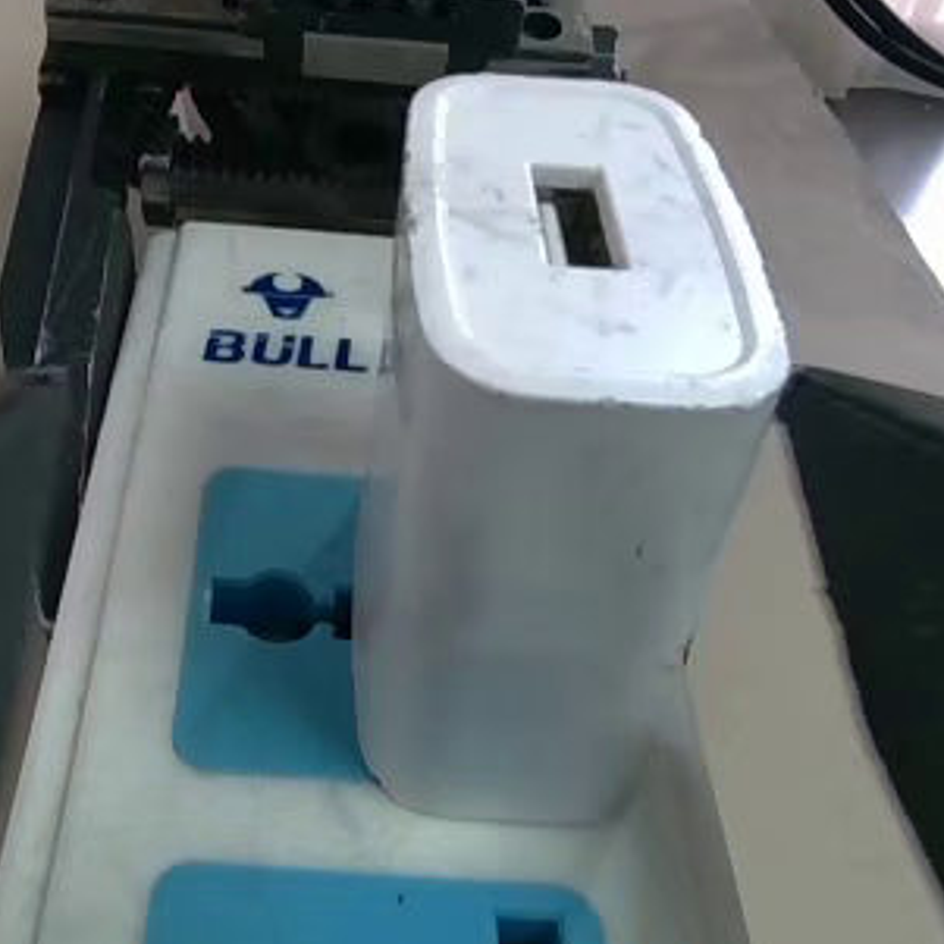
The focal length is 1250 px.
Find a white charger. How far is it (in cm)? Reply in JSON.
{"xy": [588, 346], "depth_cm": 8.6}
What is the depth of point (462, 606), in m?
0.095
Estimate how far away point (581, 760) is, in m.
0.104
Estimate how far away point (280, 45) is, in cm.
16.3
